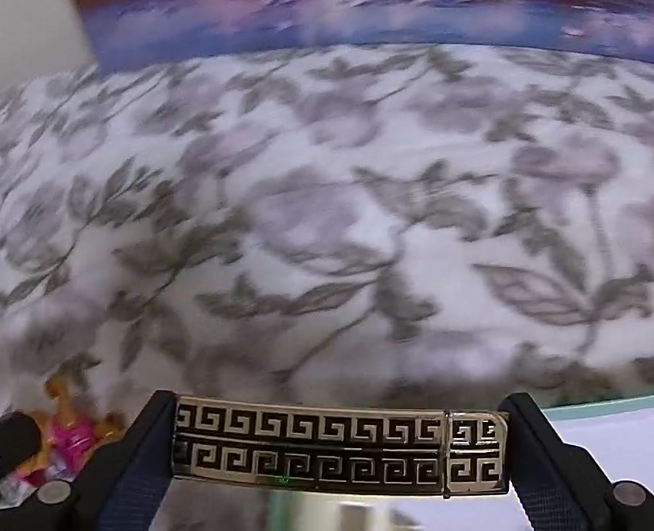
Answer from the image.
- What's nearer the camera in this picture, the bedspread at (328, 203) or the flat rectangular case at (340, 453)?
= flat rectangular case
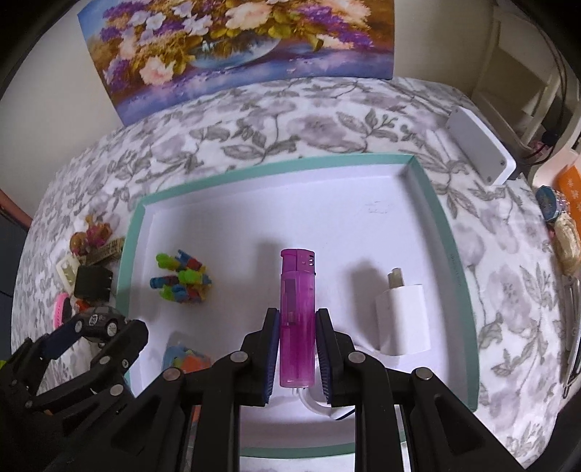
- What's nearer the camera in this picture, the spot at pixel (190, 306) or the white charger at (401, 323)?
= white charger at (401, 323)
